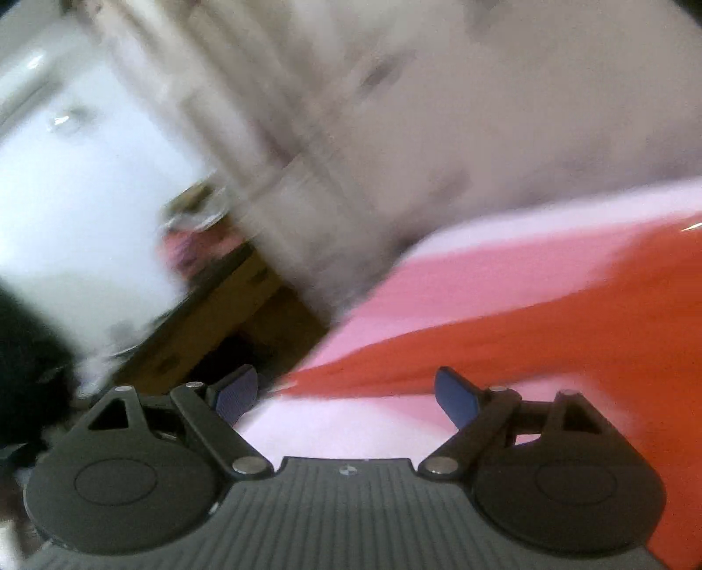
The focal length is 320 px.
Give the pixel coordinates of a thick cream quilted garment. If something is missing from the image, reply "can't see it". can't see it
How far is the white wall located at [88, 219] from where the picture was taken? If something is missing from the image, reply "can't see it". 113.9 centimeters
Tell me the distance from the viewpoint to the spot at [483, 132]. 42.6 centimeters
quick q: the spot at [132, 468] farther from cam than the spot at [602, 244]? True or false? False
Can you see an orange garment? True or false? True
